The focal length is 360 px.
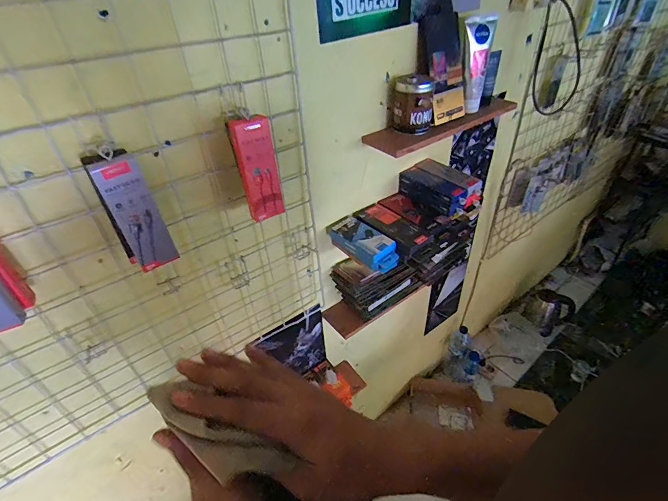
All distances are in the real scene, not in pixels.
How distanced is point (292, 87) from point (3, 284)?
0.472m

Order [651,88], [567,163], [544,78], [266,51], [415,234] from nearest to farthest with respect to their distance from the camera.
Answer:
[266,51] < [415,234] < [544,78] < [567,163] < [651,88]

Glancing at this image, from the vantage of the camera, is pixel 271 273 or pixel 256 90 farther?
pixel 271 273

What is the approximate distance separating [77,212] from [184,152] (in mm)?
162

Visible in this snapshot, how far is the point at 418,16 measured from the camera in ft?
2.264

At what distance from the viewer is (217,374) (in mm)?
286

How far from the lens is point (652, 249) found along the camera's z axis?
2118mm

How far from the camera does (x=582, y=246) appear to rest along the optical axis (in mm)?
2106

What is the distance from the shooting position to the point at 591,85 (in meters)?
1.355

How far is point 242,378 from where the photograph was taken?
0.291m

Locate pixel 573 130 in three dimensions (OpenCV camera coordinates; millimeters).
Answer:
(874, -441, 1330)

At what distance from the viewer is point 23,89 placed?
1.294 feet

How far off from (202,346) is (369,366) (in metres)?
0.973

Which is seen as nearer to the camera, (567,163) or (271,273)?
(271,273)

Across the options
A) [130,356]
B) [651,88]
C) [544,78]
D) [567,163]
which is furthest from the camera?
[651,88]

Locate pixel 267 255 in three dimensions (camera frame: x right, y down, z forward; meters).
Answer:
(-0.133, 0.011, 0.728)

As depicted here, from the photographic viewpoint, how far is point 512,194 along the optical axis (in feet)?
4.270

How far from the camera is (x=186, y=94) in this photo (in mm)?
492

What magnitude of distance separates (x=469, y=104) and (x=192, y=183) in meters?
0.609

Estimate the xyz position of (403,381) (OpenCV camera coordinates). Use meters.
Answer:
(0.299, 0.563, 1.561)

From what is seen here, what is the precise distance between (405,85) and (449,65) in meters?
0.137

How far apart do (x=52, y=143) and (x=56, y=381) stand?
385mm

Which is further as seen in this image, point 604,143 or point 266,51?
point 604,143
